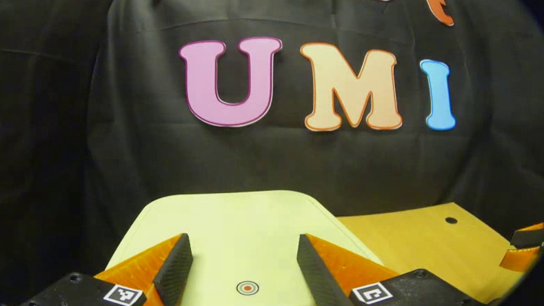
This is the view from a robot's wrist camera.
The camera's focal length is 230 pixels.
**Question:** From this vantage point, how far off is the point at (291, 130)? Spell it out.
**Answer:** Six hundred forty-four millimetres

**Question:** Between the point at (332, 114) and the point at (335, 26), how far is it? Spell it out.
**Answer:** Three hundred twenty-seven millimetres

**Question:** Is it more than 300 millimetres from the camera to the point at (335, 26)?
**Answer:** Yes

**Question:** Say how far the point at (245, 52) is from the point at (209, 45). Spell it out.
**Answer:** One hundred fifteen millimetres

**Question:** How far does the point at (209, 45) lie from the point of view of this shot? Spell it out.
**Answer:** Five hundred sixty-seven millimetres

**Question:** The point at (332, 114) — depth? Spell it out.
**Answer:** Six hundred twenty-eight millimetres

**Question:** How far back from the lens is the point at (380, 99)? Spell it out.
**Answer:** Six hundred eighteen millimetres

